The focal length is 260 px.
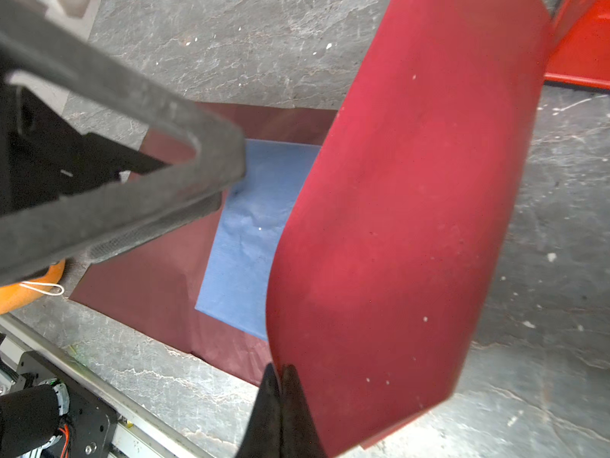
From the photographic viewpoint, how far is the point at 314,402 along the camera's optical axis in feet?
0.350

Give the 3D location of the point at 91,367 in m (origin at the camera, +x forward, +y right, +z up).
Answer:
(0.303, -0.272, -0.165)

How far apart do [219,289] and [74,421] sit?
29.1cm

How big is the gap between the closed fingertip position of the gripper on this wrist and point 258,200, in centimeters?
12.2

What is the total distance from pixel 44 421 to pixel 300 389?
377mm

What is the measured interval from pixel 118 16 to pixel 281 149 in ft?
1.616

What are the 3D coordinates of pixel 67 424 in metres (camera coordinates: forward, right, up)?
(0.277, -0.280, -0.216)

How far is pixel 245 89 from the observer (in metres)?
0.309

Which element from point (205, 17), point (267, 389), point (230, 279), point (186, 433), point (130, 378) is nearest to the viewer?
point (267, 389)

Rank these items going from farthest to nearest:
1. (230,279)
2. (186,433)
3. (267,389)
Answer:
1. (186,433)
2. (230,279)
3. (267,389)

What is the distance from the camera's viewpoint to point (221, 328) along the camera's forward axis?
0.259 meters

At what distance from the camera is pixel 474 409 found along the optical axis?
0.193 metres

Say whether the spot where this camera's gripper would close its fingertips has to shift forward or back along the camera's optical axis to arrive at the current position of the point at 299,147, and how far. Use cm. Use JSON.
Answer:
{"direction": "forward", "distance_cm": 9.2}

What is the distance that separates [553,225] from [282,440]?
0.771 ft

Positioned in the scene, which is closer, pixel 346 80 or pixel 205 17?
pixel 346 80

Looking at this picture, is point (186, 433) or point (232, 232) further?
point (186, 433)

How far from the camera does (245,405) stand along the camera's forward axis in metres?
0.239

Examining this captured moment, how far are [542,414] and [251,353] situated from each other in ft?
0.717

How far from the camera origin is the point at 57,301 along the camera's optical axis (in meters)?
0.343

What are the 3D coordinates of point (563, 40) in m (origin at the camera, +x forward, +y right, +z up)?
(0.189, 0.173, 0.119)

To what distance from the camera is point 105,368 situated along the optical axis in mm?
297

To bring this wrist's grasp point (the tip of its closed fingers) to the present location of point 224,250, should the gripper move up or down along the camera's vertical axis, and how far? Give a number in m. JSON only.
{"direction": "up", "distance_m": 0.035}

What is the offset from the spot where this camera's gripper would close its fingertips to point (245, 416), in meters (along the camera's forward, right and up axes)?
(0.143, -0.047, -0.114)

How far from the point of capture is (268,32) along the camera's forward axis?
1.033 ft

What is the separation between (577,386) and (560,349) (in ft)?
0.069

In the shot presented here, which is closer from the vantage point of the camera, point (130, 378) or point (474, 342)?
point (474, 342)

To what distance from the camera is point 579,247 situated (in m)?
0.195
